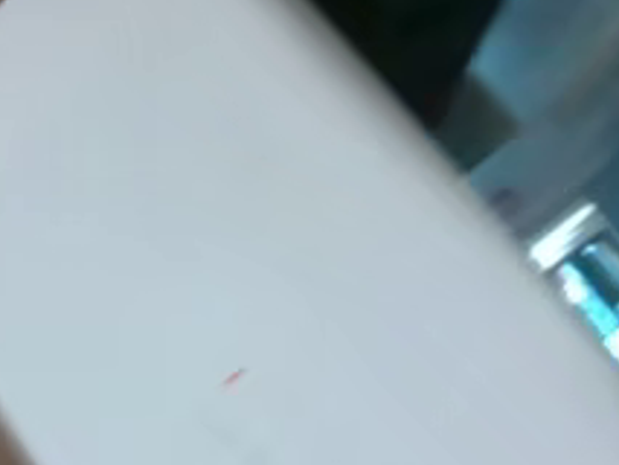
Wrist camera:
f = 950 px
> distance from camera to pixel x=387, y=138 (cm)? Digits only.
68.6
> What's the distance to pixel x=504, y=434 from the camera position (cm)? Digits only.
63.8
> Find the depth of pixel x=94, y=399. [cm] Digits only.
69.6
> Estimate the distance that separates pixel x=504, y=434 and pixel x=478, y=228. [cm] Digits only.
14.0
